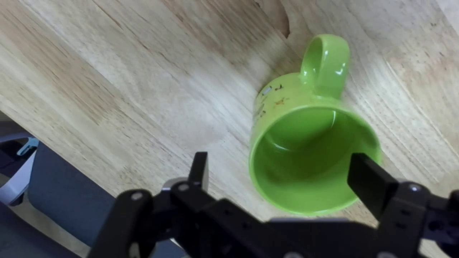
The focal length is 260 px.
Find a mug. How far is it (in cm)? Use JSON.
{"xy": [308, 133], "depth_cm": 25.7}
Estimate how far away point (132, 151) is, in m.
0.297
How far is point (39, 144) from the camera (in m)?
0.593
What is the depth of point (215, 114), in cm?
26.8
